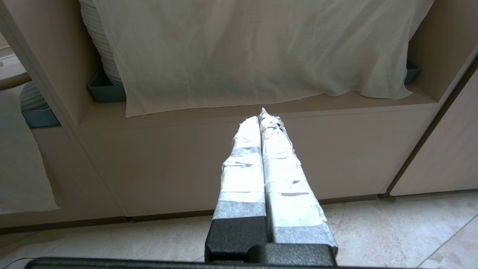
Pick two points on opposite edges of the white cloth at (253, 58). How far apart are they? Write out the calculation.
True span ~ 62.1 cm
Edges: (114, 58), (406, 58)
Span in pixels = 406 - 114 = 292 px
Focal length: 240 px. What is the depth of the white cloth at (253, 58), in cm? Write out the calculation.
Distance = focal length * true span / span in pixels = 240 * 62.1 / 292 = 51.0 cm
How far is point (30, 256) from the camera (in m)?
0.703
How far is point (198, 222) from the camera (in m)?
0.750
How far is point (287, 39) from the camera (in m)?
0.498
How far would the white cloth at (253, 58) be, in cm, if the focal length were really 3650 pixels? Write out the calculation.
Distance = focal length * true span / span in pixels = 3650 * 62.1 / 292 = 776.2 cm
